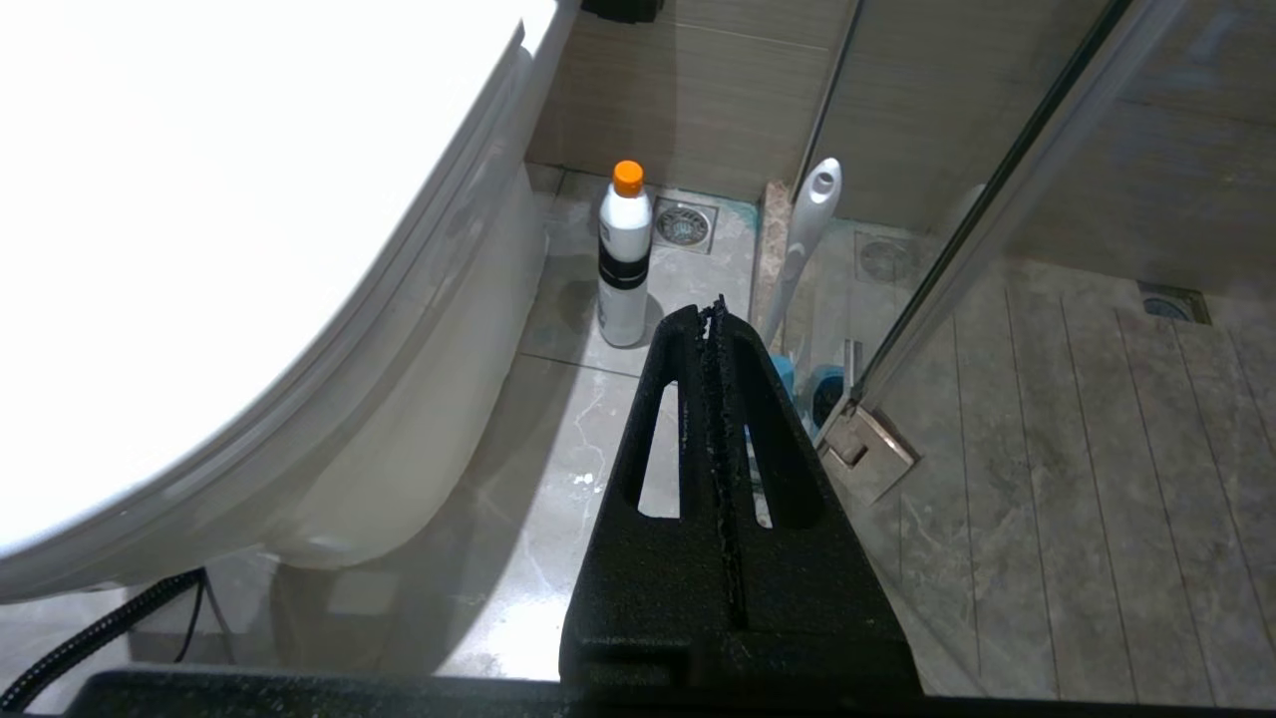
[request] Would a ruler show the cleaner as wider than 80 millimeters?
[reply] no
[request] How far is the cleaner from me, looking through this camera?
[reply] About 709 millimeters from the camera.
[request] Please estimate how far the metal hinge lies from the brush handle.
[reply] I get 161 millimeters.
